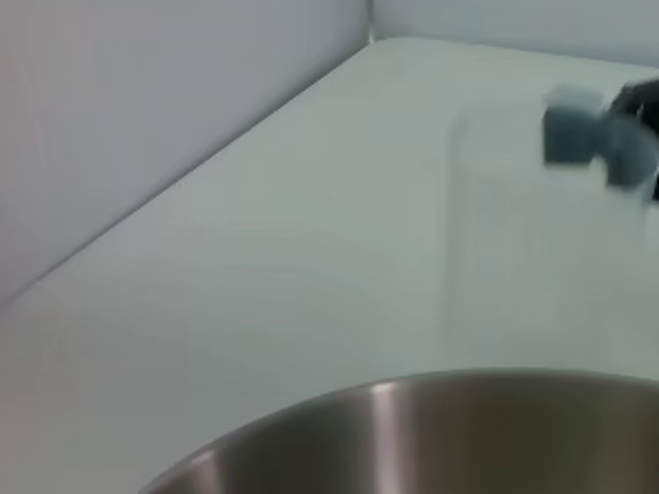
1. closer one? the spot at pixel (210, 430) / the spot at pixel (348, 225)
spot at pixel (210, 430)
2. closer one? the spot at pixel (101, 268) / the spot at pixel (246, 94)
spot at pixel (101, 268)
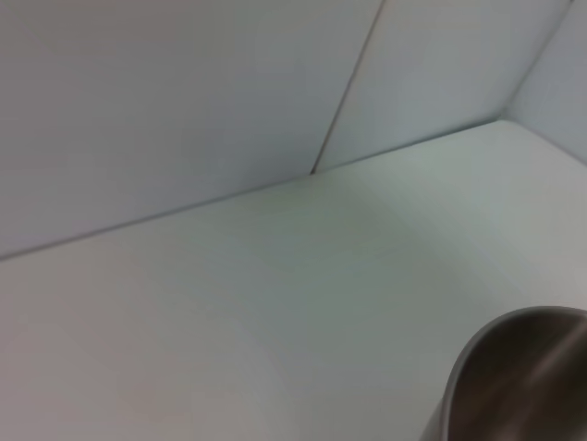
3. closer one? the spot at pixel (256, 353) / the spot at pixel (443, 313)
spot at pixel (256, 353)
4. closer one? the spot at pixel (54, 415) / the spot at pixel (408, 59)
spot at pixel (54, 415)
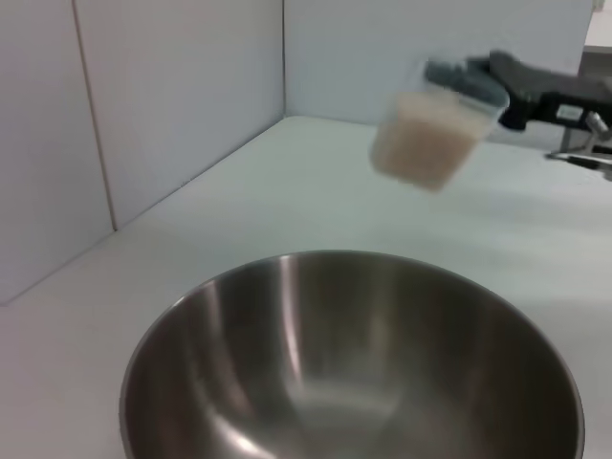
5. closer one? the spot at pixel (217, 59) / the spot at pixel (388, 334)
spot at pixel (388, 334)
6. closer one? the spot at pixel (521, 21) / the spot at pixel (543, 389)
spot at pixel (543, 389)
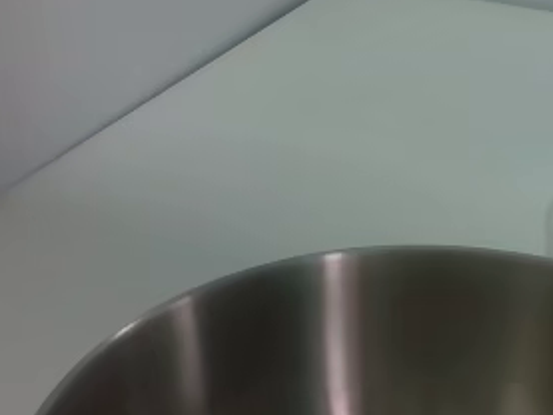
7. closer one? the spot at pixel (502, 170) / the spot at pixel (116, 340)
spot at pixel (116, 340)
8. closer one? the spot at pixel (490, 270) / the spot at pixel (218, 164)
spot at pixel (490, 270)
